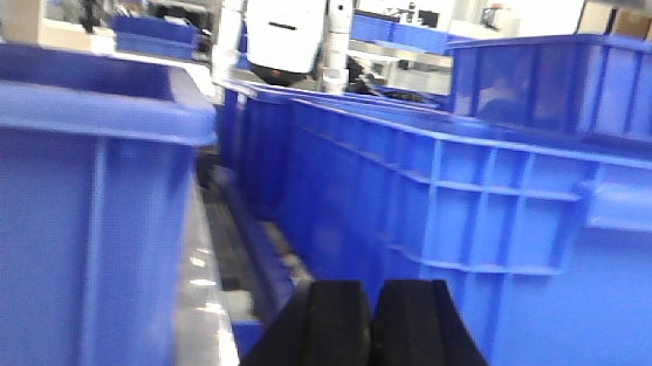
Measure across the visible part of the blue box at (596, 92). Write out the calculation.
Physical size ≈ 15.3 cm
Edge pixels: (592, 133), (602, 35)
Size in pixels = √((602 − 592)² + (133 − 35)²) = 99 px
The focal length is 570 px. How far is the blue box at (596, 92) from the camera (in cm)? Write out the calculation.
Depth = focal length × physical size ÷ size in pixels = 570 × 15.3 ÷ 99 = 88.1 cm
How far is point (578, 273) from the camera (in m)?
0.390
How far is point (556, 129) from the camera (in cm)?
88.0
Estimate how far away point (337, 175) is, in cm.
49.5
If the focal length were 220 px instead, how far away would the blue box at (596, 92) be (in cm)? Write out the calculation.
Depth = focal length × physical size ÷ size in pixels = 220 × 15.3 ÷ 99 = 34.0 cm
